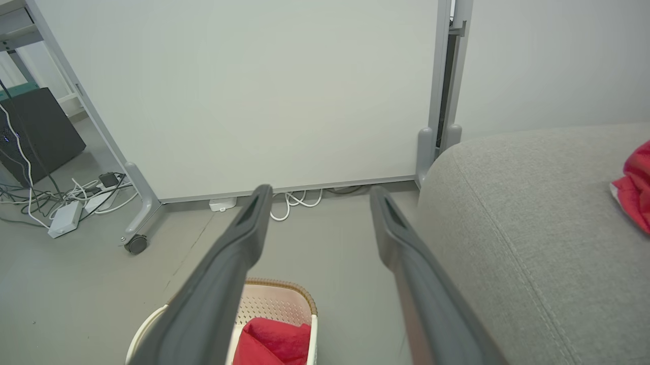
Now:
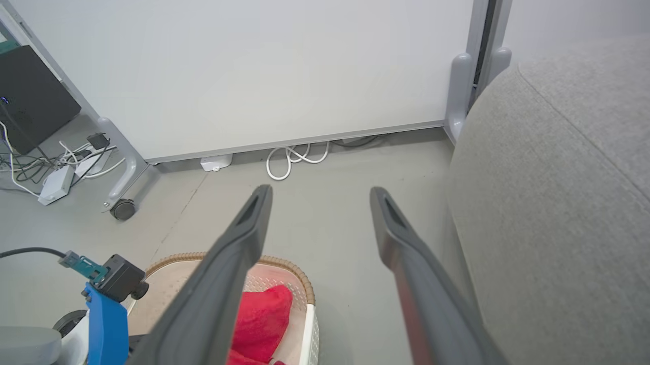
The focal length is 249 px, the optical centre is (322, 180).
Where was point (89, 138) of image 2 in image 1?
[101, 176]
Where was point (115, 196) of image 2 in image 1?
[131, 232]
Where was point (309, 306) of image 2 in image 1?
[313, 316]
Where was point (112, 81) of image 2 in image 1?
[145, 135]
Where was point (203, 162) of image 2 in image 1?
[211, 203]
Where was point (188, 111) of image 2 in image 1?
[206, 161]
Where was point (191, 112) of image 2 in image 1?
[209, 162]
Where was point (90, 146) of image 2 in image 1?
[100, 183]
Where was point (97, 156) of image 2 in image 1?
[108, 193]
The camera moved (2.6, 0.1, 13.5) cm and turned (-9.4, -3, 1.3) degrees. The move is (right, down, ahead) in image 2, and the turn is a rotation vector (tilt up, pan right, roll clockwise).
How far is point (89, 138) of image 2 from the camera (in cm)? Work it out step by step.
Match in image 1: (101, 176)
Lens distortion: too large to triangulate
Estimated depth ≈ 104.7 cm
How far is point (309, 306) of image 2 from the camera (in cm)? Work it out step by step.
Match in image 1: (313, 316)
Lens distortion: small
Corrected for the turn = (313, 316) rotated by (9.4, 3, -1.3) degrees = (329, 267)
Parallax in y = 267 - 306 = -39 px
Pixels from centre = 267 - 180 = 87 px
Depth = (focal length * move down - pixels from centre * move ahead) / parallax = (249 * 0.1 - 87 * 13.5) / (-39) = (24.9 - 1174.5) / (-39) = -1149.6 / (-39) = 29.5 cm
